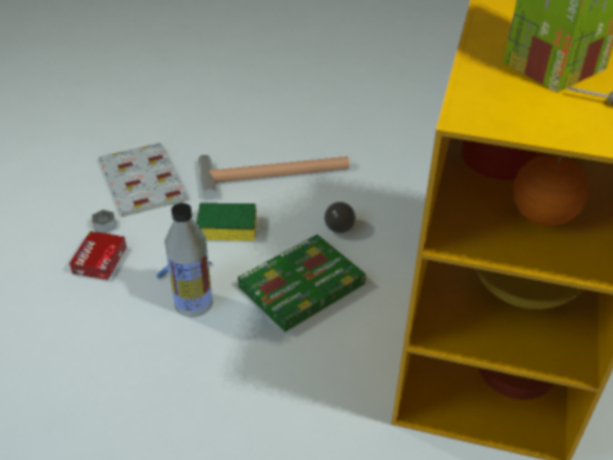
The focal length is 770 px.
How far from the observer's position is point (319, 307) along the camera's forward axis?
4.018 ft

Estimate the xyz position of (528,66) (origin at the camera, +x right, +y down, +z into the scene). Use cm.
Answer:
(23.3, -17.1, 81.4)

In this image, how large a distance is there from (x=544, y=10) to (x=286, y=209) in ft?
2.404

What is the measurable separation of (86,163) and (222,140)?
276mm

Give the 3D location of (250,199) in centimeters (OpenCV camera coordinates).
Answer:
(-10.5, -5.7, 144.5)

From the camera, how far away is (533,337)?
975 millimetres

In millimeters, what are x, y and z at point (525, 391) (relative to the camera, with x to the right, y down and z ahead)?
(313, 231, 1087)

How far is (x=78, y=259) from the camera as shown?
127.9cm

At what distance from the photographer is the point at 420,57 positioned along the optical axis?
185.6 cm

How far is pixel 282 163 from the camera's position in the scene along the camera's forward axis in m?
1.488

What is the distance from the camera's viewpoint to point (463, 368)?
114.2 centimetres

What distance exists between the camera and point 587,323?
3.259 ft

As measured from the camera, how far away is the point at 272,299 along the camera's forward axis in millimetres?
1216

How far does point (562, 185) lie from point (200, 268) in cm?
55.6

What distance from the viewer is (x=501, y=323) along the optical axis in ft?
3.254

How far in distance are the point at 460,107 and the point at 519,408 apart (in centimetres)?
51.5

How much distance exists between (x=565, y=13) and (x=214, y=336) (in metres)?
0.701

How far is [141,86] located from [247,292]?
0.707 m
